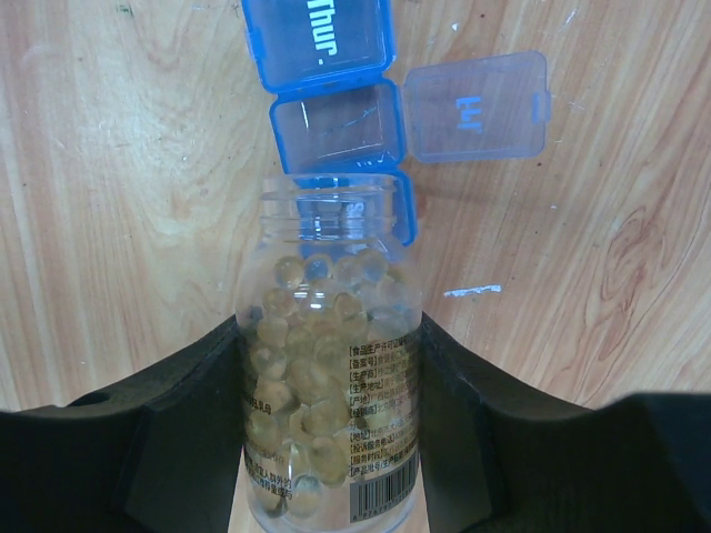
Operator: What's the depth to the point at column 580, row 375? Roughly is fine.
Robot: 22 cm
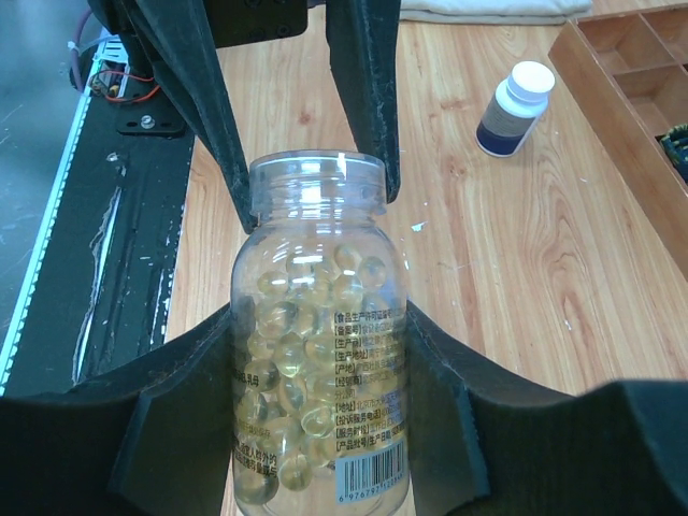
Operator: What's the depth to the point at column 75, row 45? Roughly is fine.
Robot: 47 cm
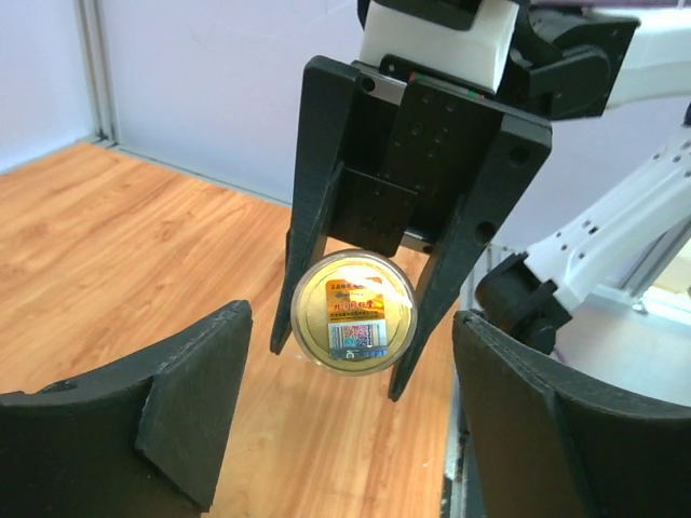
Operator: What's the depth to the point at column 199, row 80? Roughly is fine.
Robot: 73 cm
